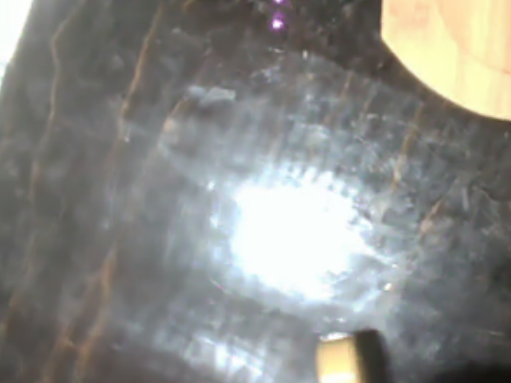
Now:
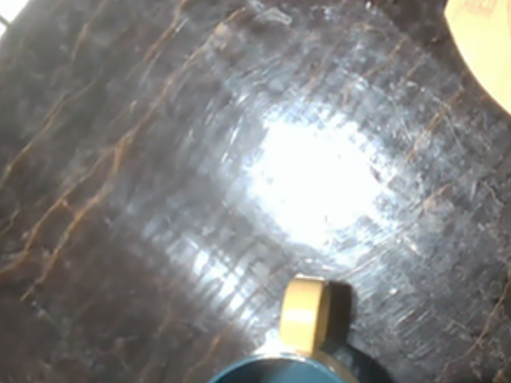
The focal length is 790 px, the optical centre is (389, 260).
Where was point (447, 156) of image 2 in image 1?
[429, 174]
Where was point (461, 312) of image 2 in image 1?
[492, 320]
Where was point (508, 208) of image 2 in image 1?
[505, 205]
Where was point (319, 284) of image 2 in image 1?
[346, 340]
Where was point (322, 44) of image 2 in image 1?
[273, 106]
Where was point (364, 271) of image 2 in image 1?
[385, 312]
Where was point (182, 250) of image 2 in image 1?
[199, 351]
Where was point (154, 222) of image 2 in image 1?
[163, 332]
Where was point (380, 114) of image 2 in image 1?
[351, 155]
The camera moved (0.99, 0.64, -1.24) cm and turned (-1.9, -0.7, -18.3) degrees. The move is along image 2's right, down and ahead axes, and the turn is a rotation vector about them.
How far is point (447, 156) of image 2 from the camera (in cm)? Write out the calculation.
Match in image 1: (429, 174)
Lens distortion: small
With the camera's turn undone = (429, 174) rotated by (1.9, 0.7, 18.3) degrees = (468, 166)
Parallax in x = 468 − 447 = 21 px
Pixels from centre = 468 − 389 = 79 px
Depth = (focal length × move right − pixels from centre × move ahead) / parallax = (790 × 0.99 − 79 × (-1.24)) / 21 = (782.1 − (-97.96)) / 21 = 880.06 / 21 = 41.9 cm
